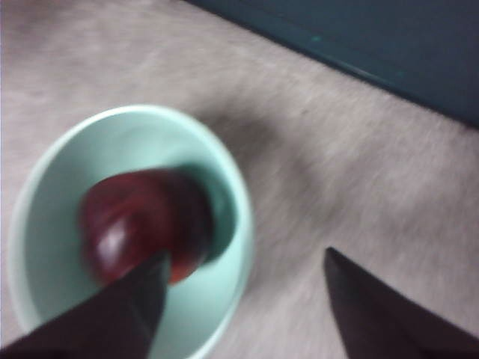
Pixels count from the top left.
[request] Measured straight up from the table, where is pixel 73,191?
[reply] 3.7 cm.
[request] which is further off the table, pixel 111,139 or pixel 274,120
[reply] Pixel 111,139.
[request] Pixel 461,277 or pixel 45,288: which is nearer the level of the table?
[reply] Pixel 461,277.
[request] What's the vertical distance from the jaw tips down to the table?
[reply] 6.4 cm.
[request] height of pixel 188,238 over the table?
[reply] 3.7 cm.
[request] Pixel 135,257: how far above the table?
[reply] 5.7 cm.
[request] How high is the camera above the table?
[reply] 18.5 cm.
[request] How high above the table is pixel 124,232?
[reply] 6.0 cm.
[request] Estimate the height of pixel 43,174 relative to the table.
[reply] 5.5 cm.
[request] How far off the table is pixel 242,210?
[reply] 4.6 cm.
